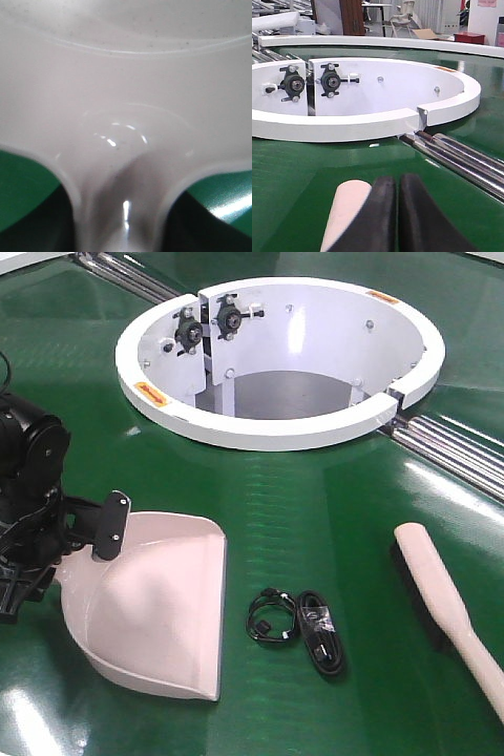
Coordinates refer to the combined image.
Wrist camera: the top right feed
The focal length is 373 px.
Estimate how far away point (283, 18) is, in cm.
192.4
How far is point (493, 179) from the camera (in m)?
0.54
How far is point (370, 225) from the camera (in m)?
0.09
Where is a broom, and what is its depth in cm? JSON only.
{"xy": [346, 213], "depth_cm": 34.3}
